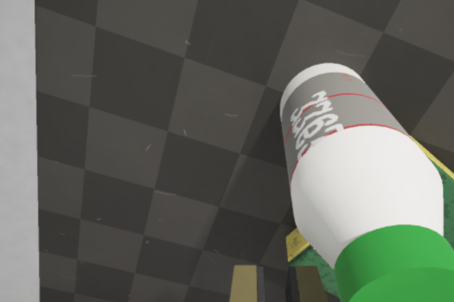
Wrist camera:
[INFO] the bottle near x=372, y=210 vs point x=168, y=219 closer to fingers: The bottle near x=372, y=210.
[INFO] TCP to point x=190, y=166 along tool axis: 9.2 centimeters.
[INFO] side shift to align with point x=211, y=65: Left by 2.8 centimeters.
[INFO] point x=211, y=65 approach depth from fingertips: 9.1 centimeters.
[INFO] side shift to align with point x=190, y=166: Left by 4.5 centimeters.
